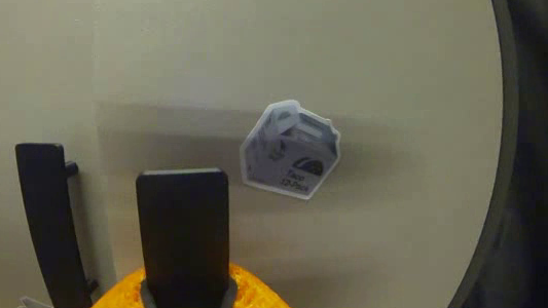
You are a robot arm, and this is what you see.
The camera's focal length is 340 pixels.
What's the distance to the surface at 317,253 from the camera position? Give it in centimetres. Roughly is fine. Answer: Approximately 18 cm
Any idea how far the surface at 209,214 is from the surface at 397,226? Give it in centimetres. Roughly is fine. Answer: Approximately 12 cm
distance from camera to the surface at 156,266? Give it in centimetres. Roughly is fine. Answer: Approximately 11 cm
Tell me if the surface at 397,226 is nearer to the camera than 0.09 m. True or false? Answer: False
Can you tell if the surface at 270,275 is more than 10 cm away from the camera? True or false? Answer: True
